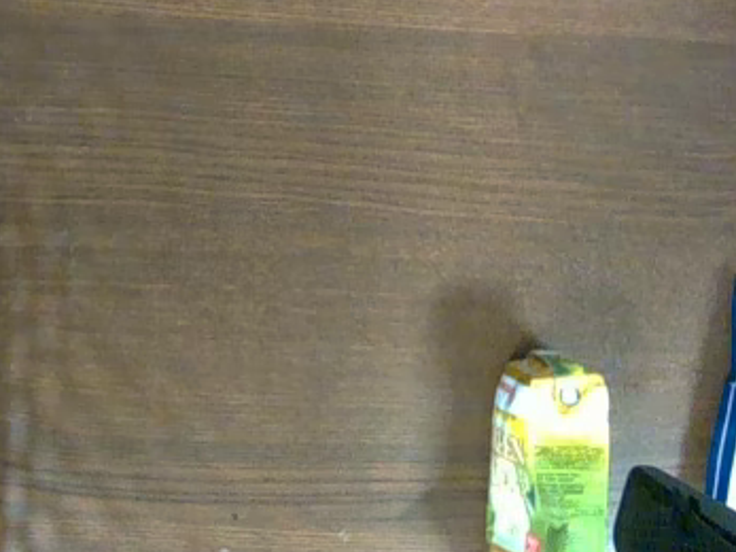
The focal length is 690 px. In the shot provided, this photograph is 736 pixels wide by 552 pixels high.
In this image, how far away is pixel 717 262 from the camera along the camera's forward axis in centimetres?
41.1

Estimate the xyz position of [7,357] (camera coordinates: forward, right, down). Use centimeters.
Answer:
(35.8, -19.8, 4.5)

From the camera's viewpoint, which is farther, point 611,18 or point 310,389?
point 611,18

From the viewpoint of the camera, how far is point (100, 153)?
1.202 ft

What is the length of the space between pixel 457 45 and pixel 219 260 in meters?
0.179

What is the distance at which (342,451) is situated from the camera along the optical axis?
1.252ft

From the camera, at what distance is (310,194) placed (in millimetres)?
381

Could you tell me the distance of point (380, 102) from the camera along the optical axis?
387 millimetres

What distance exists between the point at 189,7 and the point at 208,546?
0.299 metres

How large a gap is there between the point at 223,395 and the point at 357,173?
5.65 inches

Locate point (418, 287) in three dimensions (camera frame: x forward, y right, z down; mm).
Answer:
(388, 27, 6)

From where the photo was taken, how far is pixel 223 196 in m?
0.375

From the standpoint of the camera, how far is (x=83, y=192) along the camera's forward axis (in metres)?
0.365

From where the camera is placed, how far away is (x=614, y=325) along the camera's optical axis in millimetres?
402

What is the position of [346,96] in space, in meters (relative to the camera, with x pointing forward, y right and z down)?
(0.385, -0.013, -0.100)

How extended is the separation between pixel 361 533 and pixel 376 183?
0.193 m

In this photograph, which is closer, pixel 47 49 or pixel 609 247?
pixel 47 49

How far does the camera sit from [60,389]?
362 mm

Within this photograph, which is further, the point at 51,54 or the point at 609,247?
the point at 609,247

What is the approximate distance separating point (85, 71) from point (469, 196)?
22.5 cm

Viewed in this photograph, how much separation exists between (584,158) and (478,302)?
0.331 feet
